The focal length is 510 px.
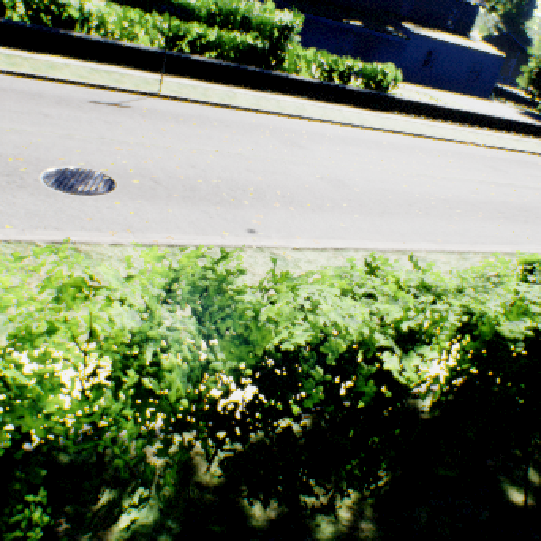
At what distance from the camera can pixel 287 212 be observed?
30.2 feet

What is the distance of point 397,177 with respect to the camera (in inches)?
511

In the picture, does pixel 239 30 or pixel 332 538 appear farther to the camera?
pixel 239 30

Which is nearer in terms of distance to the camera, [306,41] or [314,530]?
[314,530]

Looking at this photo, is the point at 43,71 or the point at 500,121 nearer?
the point at 43,71

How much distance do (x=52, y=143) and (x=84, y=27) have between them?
9.24 meters

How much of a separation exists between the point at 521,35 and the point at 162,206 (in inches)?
3075

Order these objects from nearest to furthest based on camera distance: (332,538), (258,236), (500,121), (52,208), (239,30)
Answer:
(332,538) < (52,208) < (258,236) < (239,30) < (500,121)

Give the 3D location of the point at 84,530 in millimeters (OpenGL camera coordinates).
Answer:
(-1143, -1589, -3313)

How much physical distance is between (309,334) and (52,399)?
2.12 metres

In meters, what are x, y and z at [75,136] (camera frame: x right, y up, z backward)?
(-3.89, 2.69, -9.97)

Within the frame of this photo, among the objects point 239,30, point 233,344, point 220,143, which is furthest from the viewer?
point 239,30

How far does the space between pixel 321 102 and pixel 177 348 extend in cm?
1876

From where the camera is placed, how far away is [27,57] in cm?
1444

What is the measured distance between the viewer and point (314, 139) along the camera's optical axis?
47.3 feet

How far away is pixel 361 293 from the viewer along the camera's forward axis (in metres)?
3.66

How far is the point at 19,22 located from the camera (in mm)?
15114

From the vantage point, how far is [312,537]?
3924 millimetres

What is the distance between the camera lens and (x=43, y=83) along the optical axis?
12.9 metres

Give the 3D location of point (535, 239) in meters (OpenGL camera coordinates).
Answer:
(5.98, 0.72, -11.27)

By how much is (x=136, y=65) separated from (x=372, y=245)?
12441mm

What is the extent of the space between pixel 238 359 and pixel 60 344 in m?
1.60

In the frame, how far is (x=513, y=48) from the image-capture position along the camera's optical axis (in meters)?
67.7
